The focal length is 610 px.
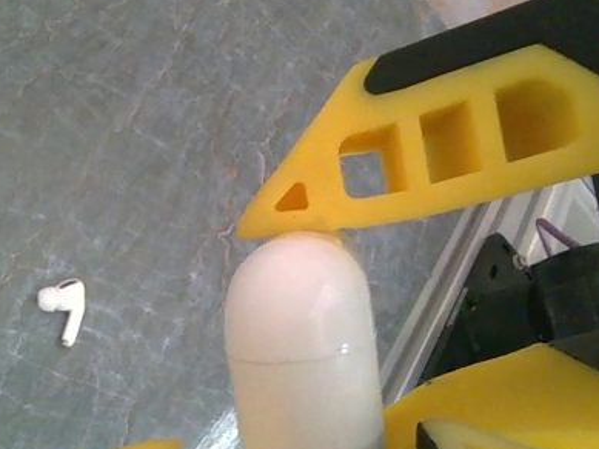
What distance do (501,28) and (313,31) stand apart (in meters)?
0.433

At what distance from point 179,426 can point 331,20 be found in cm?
35.6

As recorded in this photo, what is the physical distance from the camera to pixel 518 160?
94mm

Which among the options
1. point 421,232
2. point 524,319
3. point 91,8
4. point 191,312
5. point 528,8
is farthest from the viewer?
point 421,232

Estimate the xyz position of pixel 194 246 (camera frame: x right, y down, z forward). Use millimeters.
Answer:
(-63, 13, 365)

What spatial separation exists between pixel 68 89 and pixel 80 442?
0.641 feet

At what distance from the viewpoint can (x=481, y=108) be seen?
0.289 ft

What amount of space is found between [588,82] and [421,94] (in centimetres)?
2.3

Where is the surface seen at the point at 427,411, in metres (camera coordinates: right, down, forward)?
(0.021, 0.031, 0.100)

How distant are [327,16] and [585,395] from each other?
46.8 cm

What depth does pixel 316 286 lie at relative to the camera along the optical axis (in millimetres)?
81

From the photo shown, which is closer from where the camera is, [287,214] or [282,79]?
[287,214]

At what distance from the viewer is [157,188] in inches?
14.28

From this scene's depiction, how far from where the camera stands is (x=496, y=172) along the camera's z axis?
0.088 metres

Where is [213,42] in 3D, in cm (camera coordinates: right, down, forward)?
(-6.1, -12.9, 42.9)

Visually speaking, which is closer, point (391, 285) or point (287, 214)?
point (287, 214)

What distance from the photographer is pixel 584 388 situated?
3.90 inches

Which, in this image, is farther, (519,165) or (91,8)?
(91,8)

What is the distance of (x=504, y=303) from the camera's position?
45.5 centimetres

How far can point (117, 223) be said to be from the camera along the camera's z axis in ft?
1.116

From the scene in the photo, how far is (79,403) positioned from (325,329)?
0.255 metres

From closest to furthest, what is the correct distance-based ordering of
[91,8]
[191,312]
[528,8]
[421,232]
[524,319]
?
[528,8] → [191,312] → [91,8] → [524,319] → [421,232]

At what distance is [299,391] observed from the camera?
7.8 centimetres
